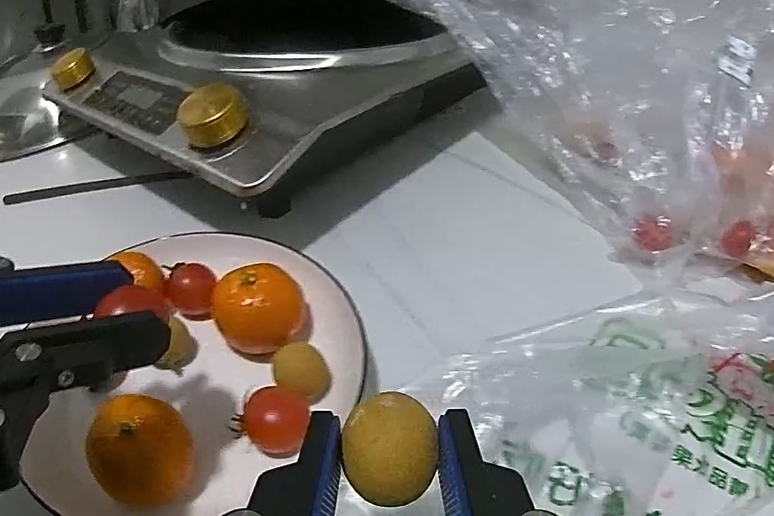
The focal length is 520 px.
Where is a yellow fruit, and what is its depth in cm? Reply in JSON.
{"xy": [391, 448], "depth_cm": 11.1}
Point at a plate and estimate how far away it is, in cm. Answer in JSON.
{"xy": [349, 328], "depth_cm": 23.7}
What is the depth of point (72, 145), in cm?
43.9
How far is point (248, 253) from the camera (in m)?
0.278
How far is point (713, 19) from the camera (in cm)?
26.2
